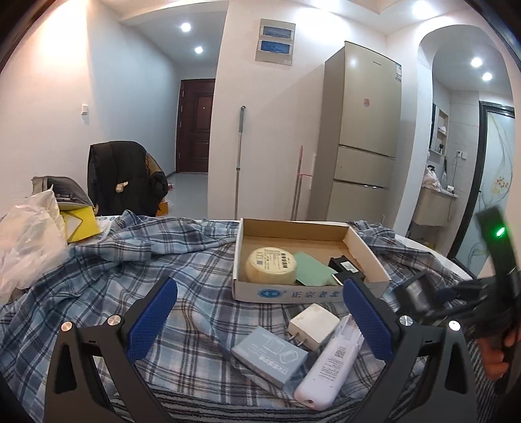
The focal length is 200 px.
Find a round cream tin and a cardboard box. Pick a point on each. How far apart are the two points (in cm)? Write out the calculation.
Round cream tin: pixel (271, 269), depth ≈ 25.3 cm
Cardboard box: pixel (313, 294), depth ≈ 25.2 cm
Offset across the image ≈ 6.8 cm
Depth offset = 25.3 − 25.2 = 0.1 cm
Distance = √(offset across the image² + depth offset²) = √(6.8² + 0.1²) = 6.8 cm
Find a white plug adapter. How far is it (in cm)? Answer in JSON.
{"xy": [314, 325], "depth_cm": 20.3}
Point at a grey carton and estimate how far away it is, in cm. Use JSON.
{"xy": [269, 355], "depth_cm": 16.6}
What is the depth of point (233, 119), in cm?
155.0
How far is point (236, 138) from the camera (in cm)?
161.7
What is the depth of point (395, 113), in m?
1.094
